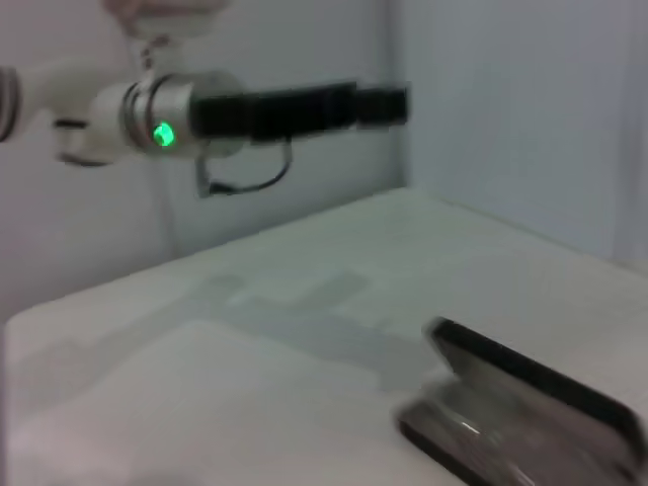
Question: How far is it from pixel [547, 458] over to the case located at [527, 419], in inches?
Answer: 1.3in

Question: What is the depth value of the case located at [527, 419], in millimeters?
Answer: 458mm

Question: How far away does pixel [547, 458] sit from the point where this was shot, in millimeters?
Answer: 432mm

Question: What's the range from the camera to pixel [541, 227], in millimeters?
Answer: 784mm

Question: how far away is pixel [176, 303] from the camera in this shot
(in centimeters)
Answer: 72.9cm

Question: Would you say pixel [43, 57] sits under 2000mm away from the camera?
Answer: Yes

